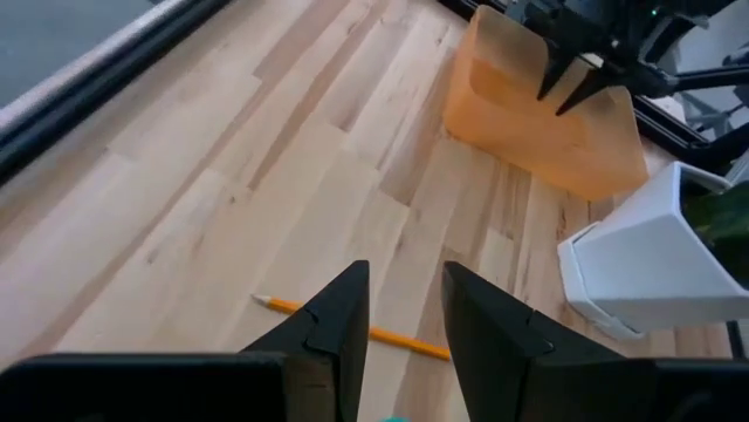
Prompt: how far forward along the approach axis is the orange pencil relative to the finger tips
Response: 16.4 cm

Prompt: The orange pencil, left or right of the fingertips, and how much?
Response: 4.1 cm right

